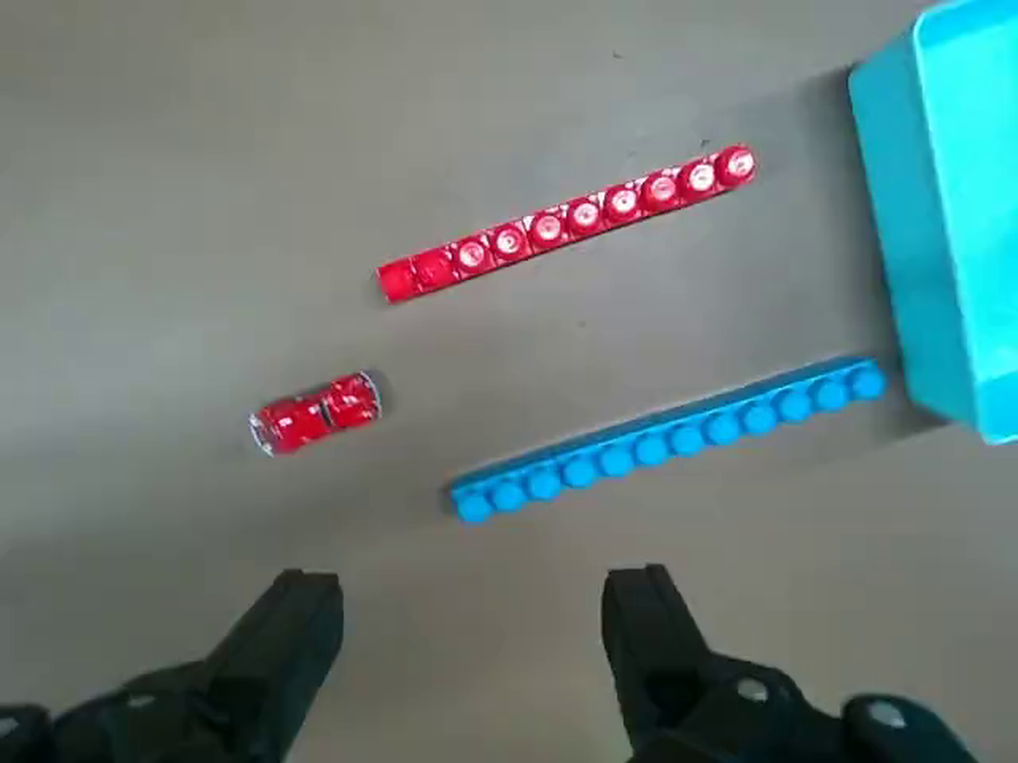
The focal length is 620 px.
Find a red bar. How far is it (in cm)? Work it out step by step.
Location: (687, 183)
Edge pixels: (381, 286), (755, 160)
Size in pixels = √((755 − 381)² + (286 − 160)²) = 395 px
Actual size ≈ 30.9 cm
Distance from the camera = focal length × actual size / size in pixels = 620 × 30.9 / 395 = 48.5 cm
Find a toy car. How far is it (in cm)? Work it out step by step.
Location: (288, 425)
Edge pixels: (307, 393), (324, 436)
Size in pixels = √((324 − 307)² + (436 − 393)²) = 46 px
Actual size ≈ 3.9 cm
Distance from the camera = focal length × actual size / size in pixels = 620 × 3.9 / 46 = 52.6 cm
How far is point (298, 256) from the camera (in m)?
0.528
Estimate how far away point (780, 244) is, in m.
0.535
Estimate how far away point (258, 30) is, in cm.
49.3
